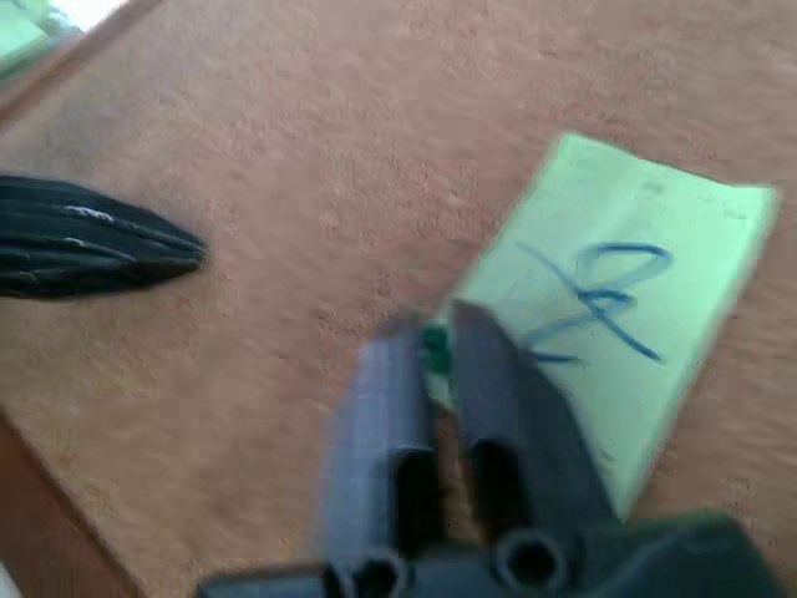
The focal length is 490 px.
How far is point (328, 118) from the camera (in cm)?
17.0
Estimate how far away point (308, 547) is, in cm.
10.6
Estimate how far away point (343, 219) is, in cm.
14.8
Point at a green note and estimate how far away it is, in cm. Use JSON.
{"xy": [615, 270], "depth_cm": 12.6}
